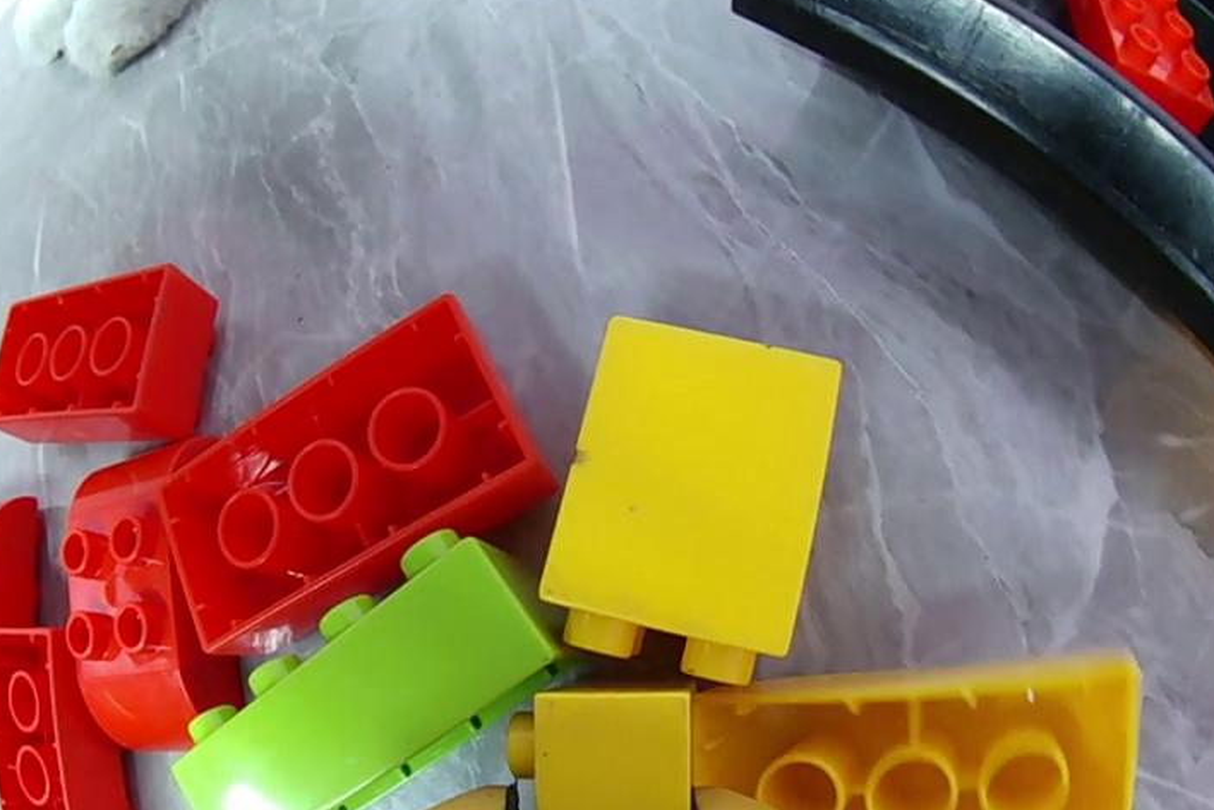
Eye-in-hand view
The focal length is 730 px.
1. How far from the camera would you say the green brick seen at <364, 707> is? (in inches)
3.5 in from the camera.
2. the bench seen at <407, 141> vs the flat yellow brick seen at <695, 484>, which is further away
That would be the bench.
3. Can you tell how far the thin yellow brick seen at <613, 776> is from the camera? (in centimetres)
Roughly 8.1 cm.
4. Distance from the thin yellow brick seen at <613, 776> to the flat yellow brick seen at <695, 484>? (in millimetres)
They're about 37 mm apart.
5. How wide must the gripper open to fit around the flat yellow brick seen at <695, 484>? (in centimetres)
Around 3.1 cm, I'd say.
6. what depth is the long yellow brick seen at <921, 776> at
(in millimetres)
I'd estimate 84 mm.
